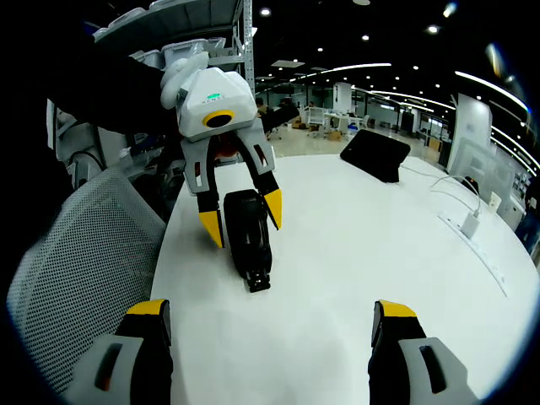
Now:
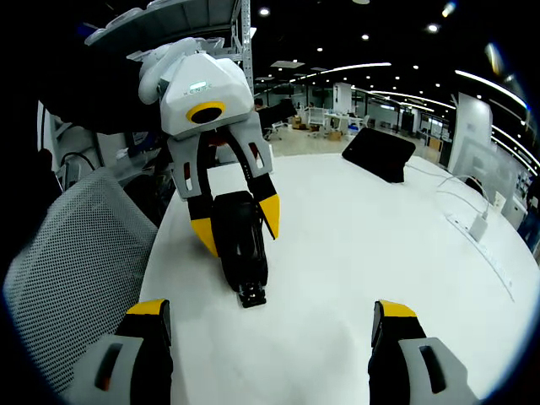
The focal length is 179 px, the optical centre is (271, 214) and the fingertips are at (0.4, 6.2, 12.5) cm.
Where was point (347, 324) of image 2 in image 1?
[344, 321]
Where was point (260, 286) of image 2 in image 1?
[265, 273]
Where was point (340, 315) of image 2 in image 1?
[338, 311]
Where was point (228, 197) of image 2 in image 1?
[238, 195]
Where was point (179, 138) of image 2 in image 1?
[193, 140]
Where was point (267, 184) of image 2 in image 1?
[271, 180]
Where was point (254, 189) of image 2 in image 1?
[259, 185]
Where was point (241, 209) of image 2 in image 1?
[249, 205]
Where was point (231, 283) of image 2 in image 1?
[238, 271]
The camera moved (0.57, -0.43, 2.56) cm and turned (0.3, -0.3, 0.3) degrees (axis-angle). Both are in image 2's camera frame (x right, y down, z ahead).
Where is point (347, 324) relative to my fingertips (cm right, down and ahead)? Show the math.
Same point in image 1: (344, 321)
Lens distortion: too large to triangulate
Depth by eye ≈ 13.6 cm
Right of the camera ≈ 7.2 cm
Down from the camera ≈ 10.4 cm
Offset = (right, down, depth) − fingertips = (7.2, 10.4, 13.6) − (0.4, 6.2, 12.5) = (6.8, 4.2, 1.1) cm
Would closing now pinch that exact spot? no
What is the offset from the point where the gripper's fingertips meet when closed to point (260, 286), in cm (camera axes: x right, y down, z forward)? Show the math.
Same point in image 1: (265, 273)
Lens distortion: too large to triangulate
Depth by eye ≈ 16.4 cm
Right of the camera ≈ -1.1 cm
Down from the camera ≈ 7.0 cm
Offset = (right, down, depth) − fingertips = (-1.1, 7.0, 16.4) − (0.4, 6.2, 12.5) = (-1.5, 0.8, 3.9) cm
Would closing now pinch that exact spot? no
